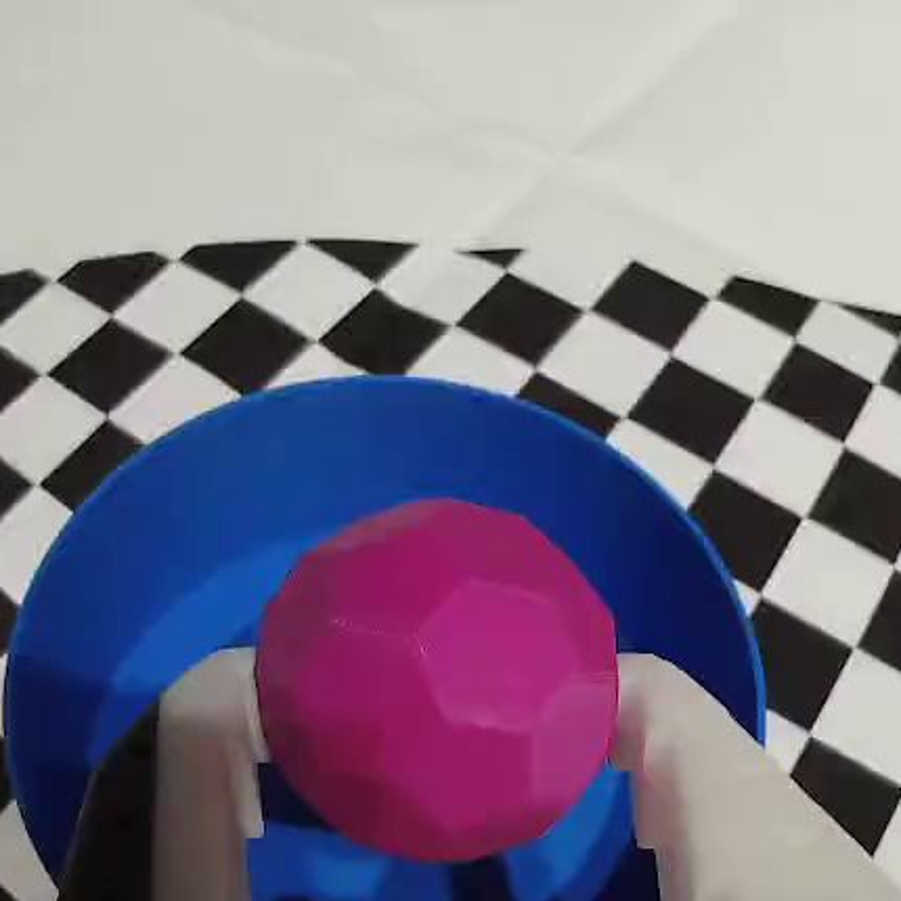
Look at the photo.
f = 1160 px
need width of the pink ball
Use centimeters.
3.6 centimetres
